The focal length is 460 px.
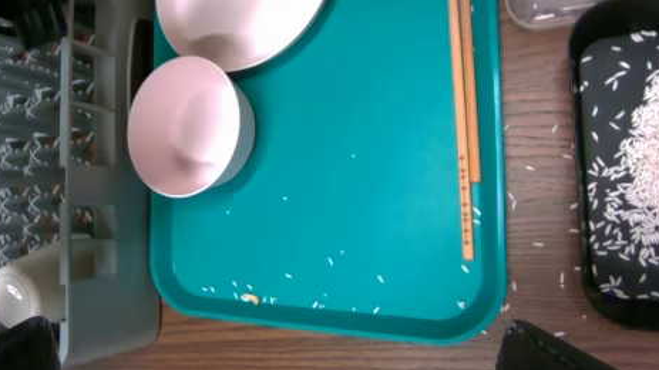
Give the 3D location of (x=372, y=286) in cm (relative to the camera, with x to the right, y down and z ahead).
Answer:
(3.1, 7.8, 36.1)

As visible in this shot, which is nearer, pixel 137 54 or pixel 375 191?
pixel 375 191

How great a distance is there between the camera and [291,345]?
38.8 cm

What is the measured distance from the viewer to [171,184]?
38.8cm

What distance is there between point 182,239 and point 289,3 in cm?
23.5

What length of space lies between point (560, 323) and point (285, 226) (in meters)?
0.21

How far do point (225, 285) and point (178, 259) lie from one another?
57 millimetres

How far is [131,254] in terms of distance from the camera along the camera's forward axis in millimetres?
403

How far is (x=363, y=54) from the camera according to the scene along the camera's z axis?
0.37 meters

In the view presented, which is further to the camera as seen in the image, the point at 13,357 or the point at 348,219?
the point at 348,219

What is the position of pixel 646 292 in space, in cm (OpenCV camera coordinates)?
(19.0, 6.5, 30.3)

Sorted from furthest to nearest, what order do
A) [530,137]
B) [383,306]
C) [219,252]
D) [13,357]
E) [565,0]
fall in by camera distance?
[219,252], [383,306], [530,137], [565,0], [13,357]

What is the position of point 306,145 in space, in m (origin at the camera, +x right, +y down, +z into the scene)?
(-0.020, -0.033, 0.385)

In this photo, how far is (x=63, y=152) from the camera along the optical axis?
35.1 cm

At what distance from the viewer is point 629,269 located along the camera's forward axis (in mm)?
306

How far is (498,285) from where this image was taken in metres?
0.32

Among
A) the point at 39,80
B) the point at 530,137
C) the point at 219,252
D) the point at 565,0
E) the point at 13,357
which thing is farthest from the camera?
the point at 39,80

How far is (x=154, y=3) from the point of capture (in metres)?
0.45

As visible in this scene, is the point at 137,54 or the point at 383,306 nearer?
the point at 383,306

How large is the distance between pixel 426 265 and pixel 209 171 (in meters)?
0.20

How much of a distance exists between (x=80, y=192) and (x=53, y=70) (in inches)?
6.65

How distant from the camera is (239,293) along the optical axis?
40.2 centimetres

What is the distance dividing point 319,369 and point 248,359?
67mm
